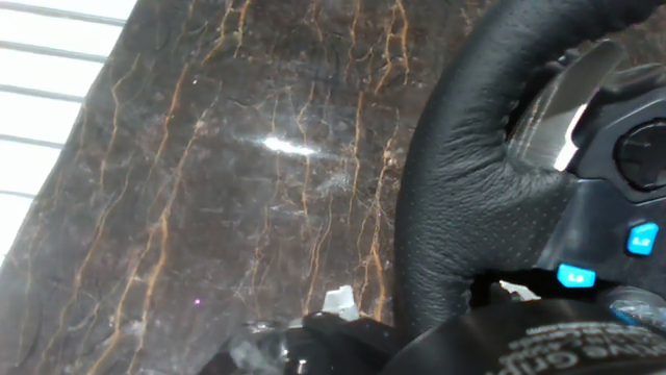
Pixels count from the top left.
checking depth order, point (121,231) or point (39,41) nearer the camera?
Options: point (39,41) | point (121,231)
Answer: point (121,231)
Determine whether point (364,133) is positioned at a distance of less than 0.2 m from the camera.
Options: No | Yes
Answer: No
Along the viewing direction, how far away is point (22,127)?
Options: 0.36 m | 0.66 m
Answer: 0.36 m
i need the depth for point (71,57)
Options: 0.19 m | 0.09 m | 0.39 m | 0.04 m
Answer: 0.39 m
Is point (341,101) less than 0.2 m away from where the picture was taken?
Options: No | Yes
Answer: No
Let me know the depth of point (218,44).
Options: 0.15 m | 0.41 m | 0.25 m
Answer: 0.41 m
